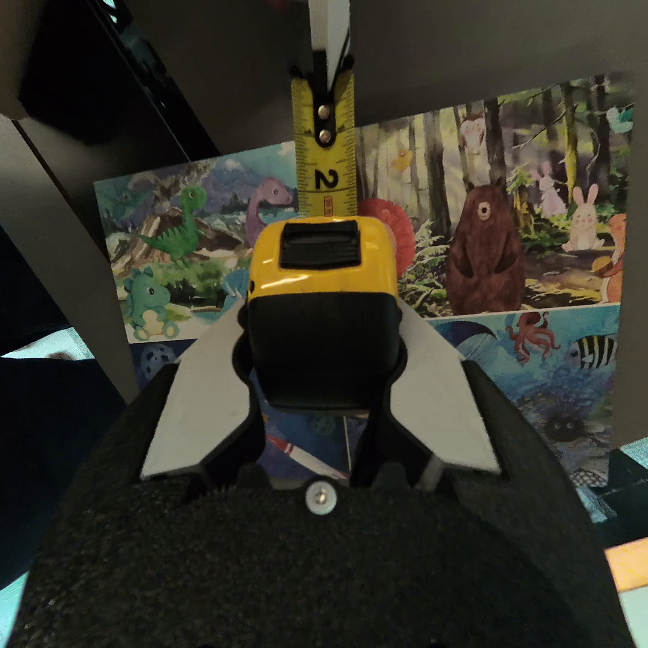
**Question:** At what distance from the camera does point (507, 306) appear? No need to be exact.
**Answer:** 6 inches.

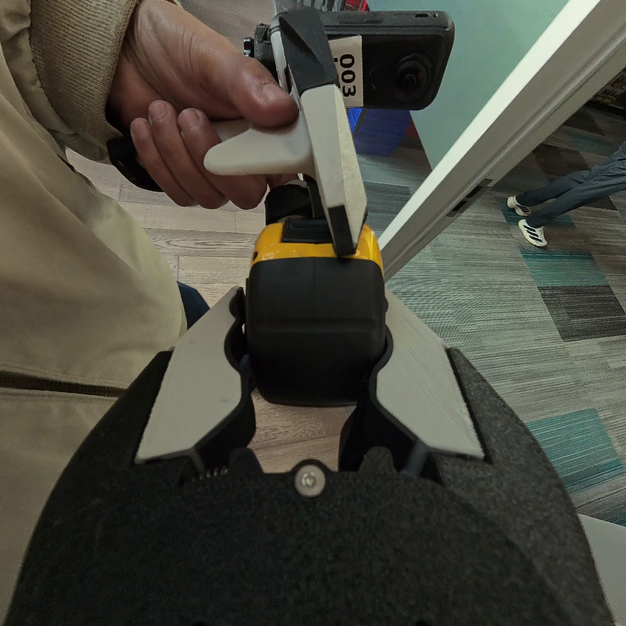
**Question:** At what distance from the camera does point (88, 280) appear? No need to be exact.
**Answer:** 7 inches.

